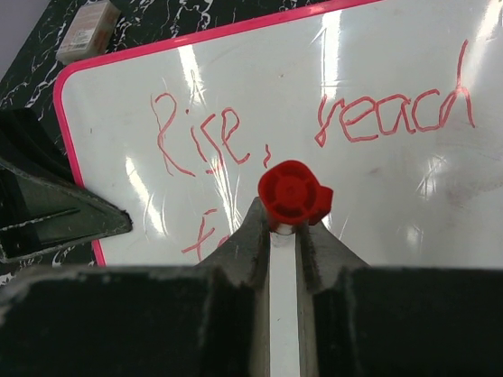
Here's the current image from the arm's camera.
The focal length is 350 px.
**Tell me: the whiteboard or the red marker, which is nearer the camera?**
The red marker.

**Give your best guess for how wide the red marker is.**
1.5 cm.

